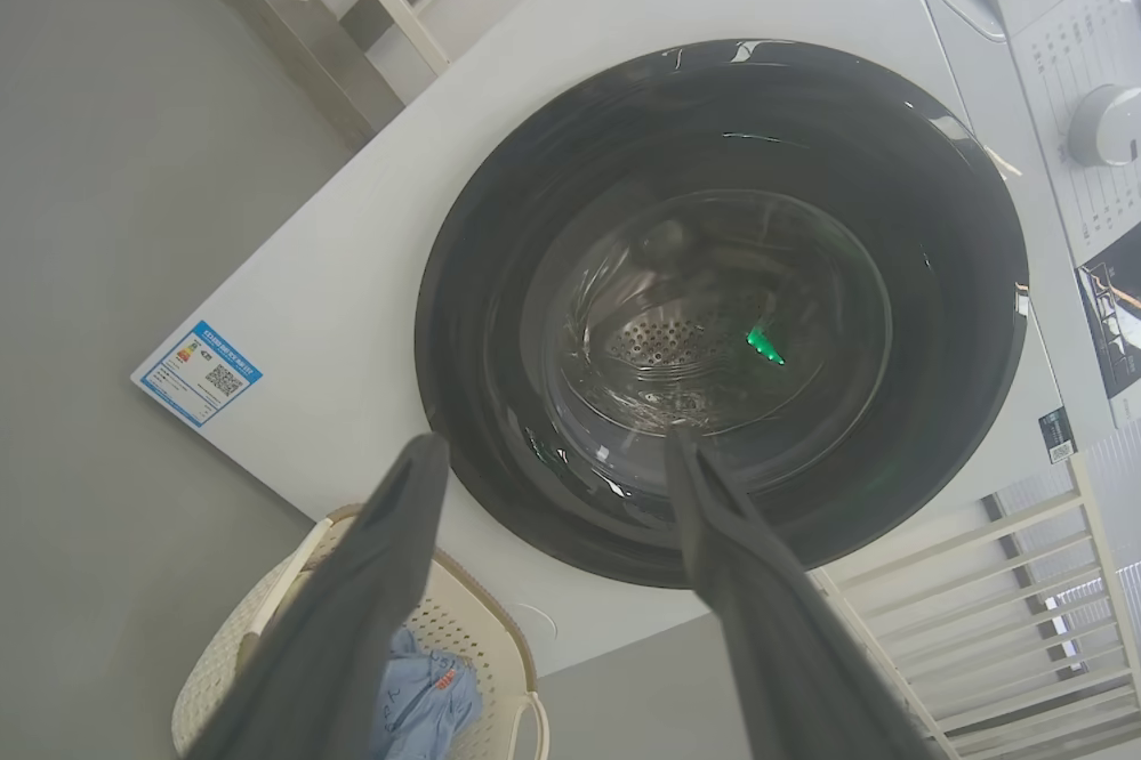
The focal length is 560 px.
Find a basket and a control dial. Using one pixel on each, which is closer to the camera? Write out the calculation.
Basket: pixel (458, 623), depth ≈ 60.0 cm
Control dial: pixel (1107, 124), depth ≈ 36.6 cm
Depths: 36.6 < 60.0
Closer: control dial
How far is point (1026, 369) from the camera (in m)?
0.48
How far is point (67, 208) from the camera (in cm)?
57.0
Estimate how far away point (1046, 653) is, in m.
1.93
